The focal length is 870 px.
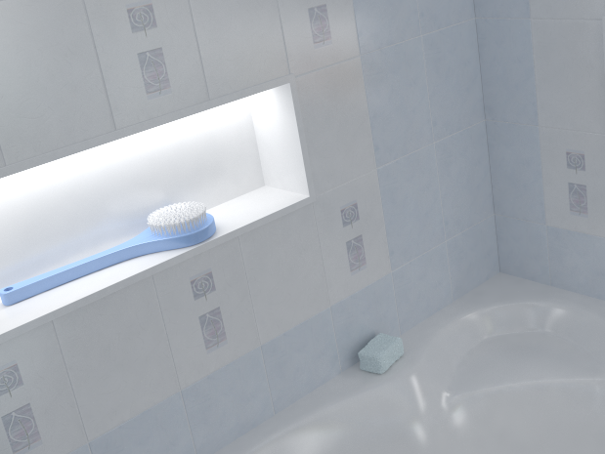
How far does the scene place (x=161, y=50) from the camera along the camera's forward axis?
1.99 m

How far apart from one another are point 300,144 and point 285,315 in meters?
0.47

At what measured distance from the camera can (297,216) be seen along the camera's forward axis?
2.34 m

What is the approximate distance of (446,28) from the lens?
102 inches

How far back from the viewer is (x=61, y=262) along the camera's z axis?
2141mm

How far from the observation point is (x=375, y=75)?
7.97ft

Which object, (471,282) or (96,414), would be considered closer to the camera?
(96,414)

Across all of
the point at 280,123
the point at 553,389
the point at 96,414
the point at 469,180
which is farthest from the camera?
the point at 469,180

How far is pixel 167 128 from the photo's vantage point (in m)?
2.26

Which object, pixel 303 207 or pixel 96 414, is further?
pixel 303 207

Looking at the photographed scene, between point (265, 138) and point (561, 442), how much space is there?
1.22 m

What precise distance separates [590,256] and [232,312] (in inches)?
45.4

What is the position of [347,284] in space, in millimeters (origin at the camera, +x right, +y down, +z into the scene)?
(131, 166, 2509)

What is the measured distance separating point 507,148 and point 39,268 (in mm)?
1475

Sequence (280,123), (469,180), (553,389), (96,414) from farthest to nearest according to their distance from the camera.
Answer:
1. (469,180)
2. (553,389)
3. (280,123)
4. (96,414)

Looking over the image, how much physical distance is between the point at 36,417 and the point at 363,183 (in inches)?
41.6

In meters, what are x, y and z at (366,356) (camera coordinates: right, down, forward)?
(0.18, 0.38, 2.51)

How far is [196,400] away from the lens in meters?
2.24

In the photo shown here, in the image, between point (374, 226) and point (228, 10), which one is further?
point (374, 226)

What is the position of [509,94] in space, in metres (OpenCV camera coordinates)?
(0.65, -0.42, 2.66)

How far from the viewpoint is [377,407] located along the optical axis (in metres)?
2.44

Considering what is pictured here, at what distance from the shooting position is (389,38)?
2.44 metres

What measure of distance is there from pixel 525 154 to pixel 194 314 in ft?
3.90
